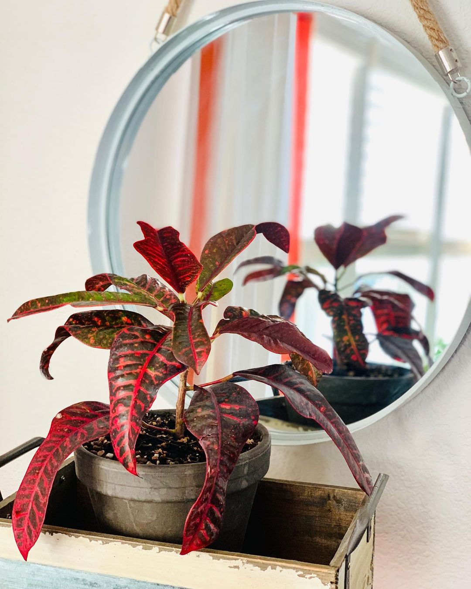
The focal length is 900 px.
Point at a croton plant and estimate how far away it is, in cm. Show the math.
Location: (170, 360)
Edges: (14, 505), (288, 248)
Span in the image = √((288 - 14)² + (505 - 248)²) = 376 px
Physical span ≈ 30.2 cm
Distance from the camera = focal length · physical span / span in the image = 900 · 30.2 / 376 = 72.3 cm
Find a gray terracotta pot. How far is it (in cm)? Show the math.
Location: (168, 494)
Edges: (90, 496), (255, 491)
Span in the image = √((255 - 90)² + (496 - 491)²) = 165 px
Physical span ≈ 13.5 cm
Distance from the camera = focal length · physical span / span in the image = 900 · 13.5 / 165 = 73.6 cm
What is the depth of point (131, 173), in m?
1.059
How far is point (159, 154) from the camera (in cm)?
104.5
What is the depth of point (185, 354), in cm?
67.5
